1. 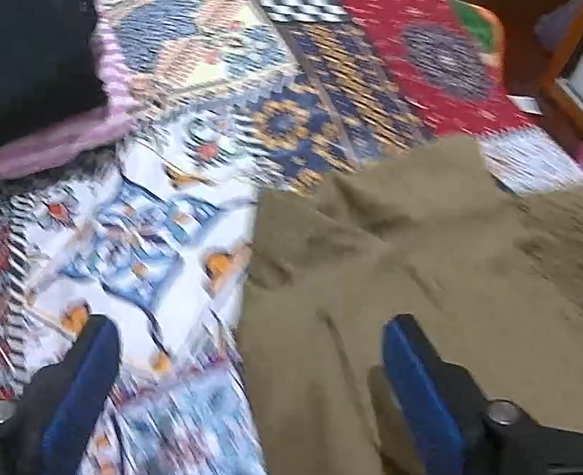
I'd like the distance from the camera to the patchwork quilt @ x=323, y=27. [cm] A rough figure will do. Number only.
39
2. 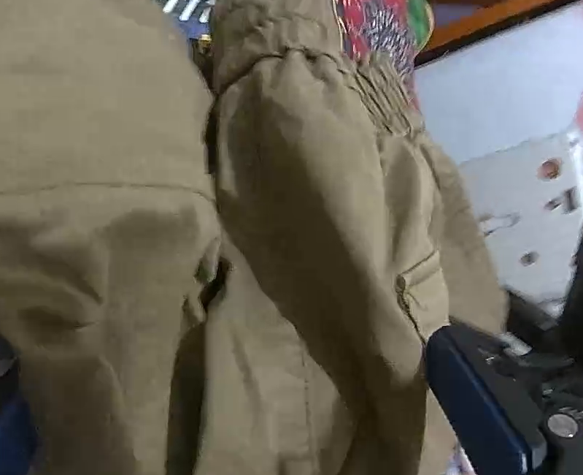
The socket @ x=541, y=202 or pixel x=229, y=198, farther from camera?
socket @ x=541, y=202
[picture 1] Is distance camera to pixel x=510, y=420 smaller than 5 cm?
no
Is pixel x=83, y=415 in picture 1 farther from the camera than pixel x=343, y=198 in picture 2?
no
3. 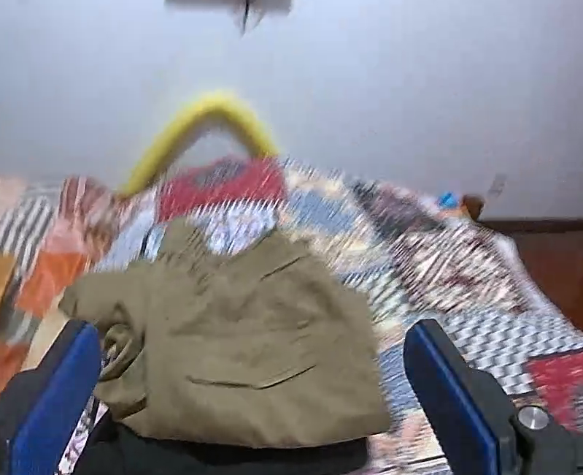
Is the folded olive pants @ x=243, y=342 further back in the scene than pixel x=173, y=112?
no
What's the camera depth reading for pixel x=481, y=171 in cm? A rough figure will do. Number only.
185
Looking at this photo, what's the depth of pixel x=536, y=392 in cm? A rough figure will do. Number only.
46
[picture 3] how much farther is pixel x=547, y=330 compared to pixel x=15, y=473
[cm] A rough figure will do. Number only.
49
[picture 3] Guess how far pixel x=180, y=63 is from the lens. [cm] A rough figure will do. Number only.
138
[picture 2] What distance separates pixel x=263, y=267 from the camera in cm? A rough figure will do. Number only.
12
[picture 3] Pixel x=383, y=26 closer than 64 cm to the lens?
no
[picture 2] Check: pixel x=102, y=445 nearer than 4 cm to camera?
no
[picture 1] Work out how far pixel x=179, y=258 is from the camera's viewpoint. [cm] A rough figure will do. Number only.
25
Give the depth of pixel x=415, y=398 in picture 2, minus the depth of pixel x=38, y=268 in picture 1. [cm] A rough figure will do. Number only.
-17
